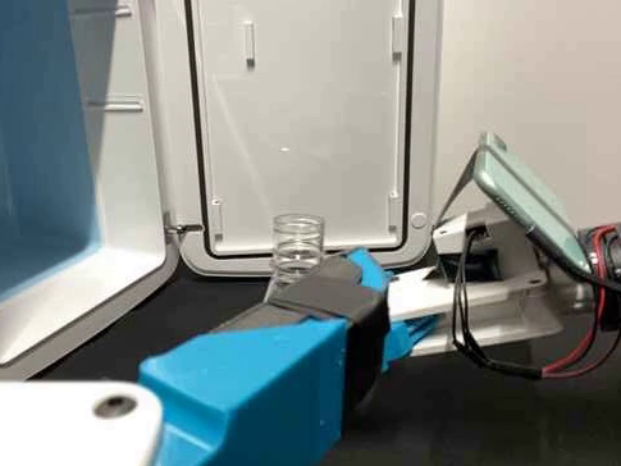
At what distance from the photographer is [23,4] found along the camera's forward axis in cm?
55.0

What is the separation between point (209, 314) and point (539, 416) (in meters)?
0.284

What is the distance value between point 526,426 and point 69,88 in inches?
19.53

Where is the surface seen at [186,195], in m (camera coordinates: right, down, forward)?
(-0.126, -0.038, 0.571)

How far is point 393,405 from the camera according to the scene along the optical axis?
1.349 ft

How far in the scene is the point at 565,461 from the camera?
36.2cm

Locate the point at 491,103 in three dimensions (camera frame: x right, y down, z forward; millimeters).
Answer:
(210, -152, 681)

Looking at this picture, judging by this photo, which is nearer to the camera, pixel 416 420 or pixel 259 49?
pixel 416 420

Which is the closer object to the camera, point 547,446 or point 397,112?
point 547,446

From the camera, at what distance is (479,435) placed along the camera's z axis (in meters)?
0.383

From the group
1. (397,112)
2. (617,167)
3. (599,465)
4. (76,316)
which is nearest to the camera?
(599,465)

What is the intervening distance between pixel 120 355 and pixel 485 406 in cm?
28.1

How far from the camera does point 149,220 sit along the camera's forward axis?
0.574 m

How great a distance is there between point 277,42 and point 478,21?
0.824 ft

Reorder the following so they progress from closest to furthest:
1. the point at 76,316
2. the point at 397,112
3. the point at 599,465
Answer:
the point at 599,465 < the point at 76,316 < the point at 397,112

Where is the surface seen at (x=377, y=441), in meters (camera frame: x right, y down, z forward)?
(0.042, 0.132, 0.377)

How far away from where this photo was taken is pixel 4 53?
22.73 inches

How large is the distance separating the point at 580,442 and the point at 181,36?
0.449 metres

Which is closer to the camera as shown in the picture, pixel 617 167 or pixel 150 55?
pixel 150 55

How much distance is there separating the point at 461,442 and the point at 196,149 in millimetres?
349

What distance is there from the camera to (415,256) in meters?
0.617

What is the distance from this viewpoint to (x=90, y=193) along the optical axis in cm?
58.8

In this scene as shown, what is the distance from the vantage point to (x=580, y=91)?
0.669 metres
